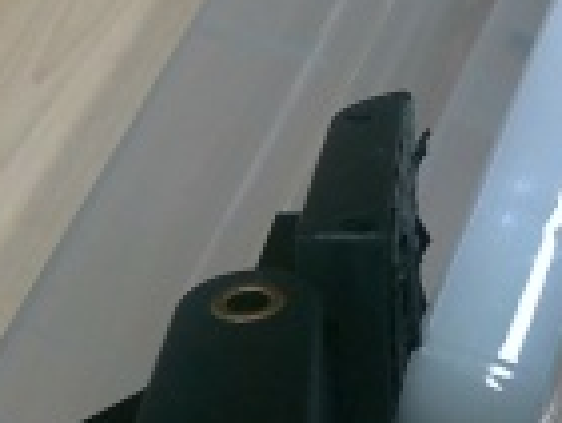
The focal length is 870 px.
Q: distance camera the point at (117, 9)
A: I'd say 37.0 cm.
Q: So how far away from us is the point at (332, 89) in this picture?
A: I'd say 35.9 cm.
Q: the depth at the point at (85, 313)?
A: Around 34.0 cm.
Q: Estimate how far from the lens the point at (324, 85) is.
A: Approximately 36.0 cm.
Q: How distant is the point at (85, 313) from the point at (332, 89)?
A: Looks like 12.8 cm.
